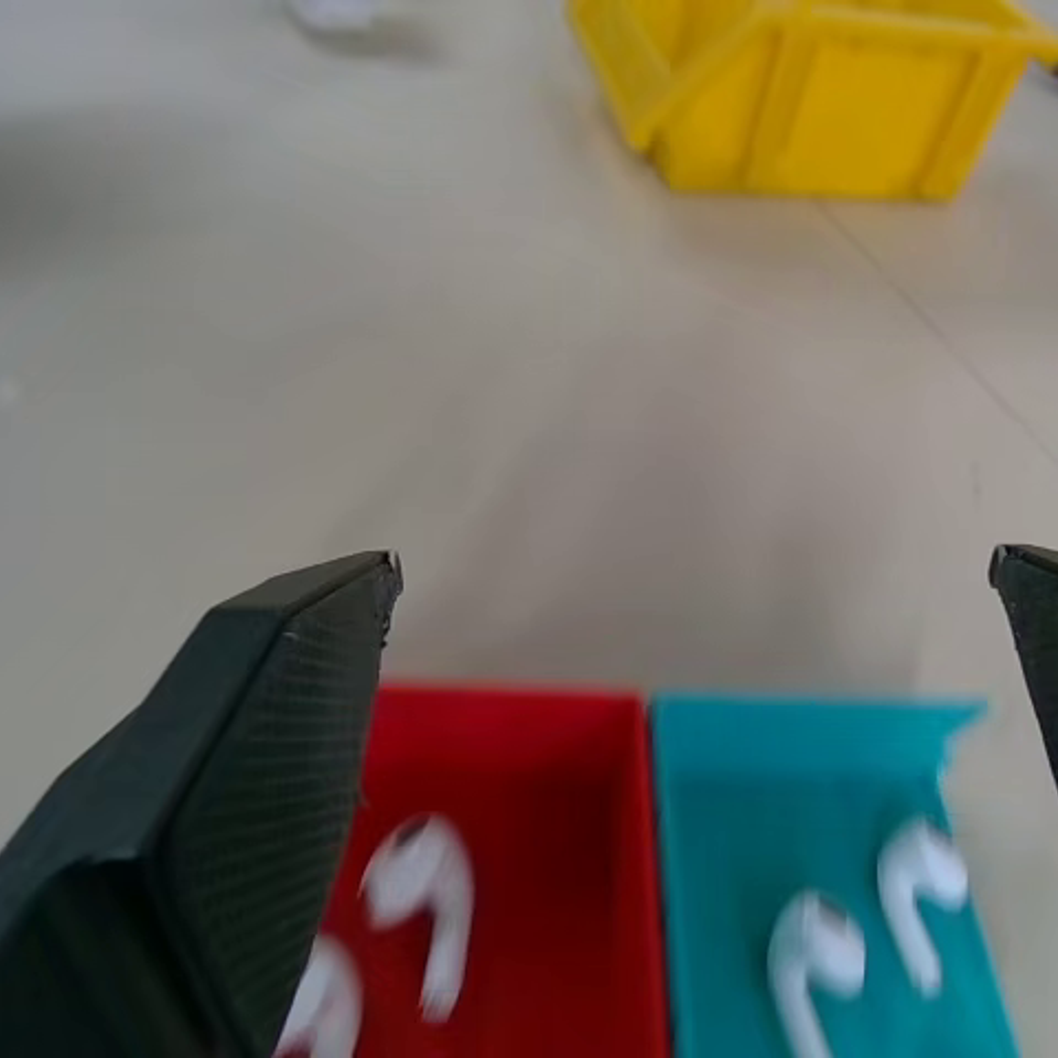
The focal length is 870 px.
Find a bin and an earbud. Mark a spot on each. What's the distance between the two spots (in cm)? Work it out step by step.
Bin: at (770, 98), depth ≈ 34.1 cm
Earbud: at (417, 871), depth ≈ 16.8 cm
Offset across the image ≈ 25.4 cm
Depth offset = 34.1 - 16.8 = 17.3 cm
Distance = √(offset across the image² + depth offset²) = √(25.4² + 17.3²) = 30.7 cm
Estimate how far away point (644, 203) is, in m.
0.376
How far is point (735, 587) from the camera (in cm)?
24.7
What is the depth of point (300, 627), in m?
0.075
